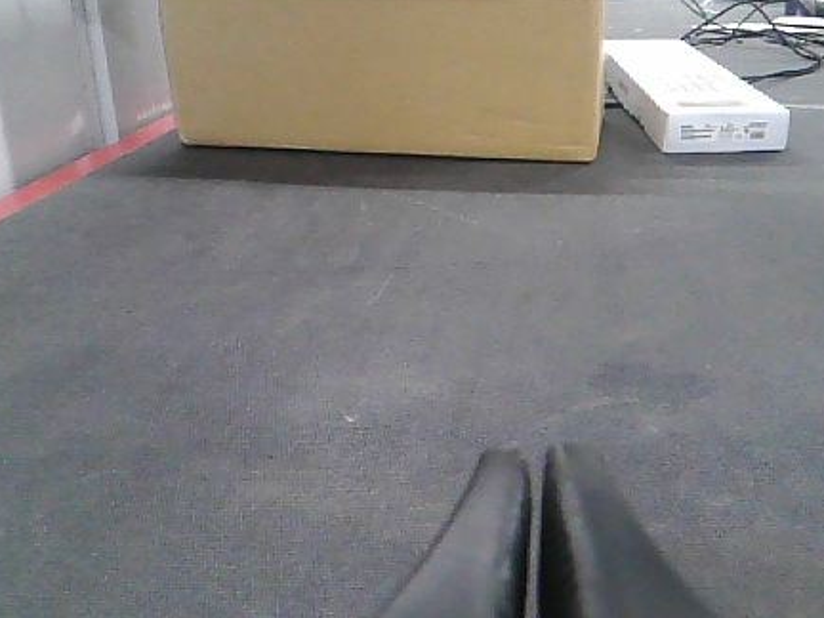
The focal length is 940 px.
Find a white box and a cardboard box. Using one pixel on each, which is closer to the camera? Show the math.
White box: pixel (697, 96), depth ~ 110.4 cm
Cardboard box: pixel (382, 31), depth ~ 95.9 cm
Comparison: 95.9 < 110.4
Closer to the camera: cardboard box
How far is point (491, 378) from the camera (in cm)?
53.9
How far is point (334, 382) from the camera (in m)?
0.53
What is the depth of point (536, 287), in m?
0.67
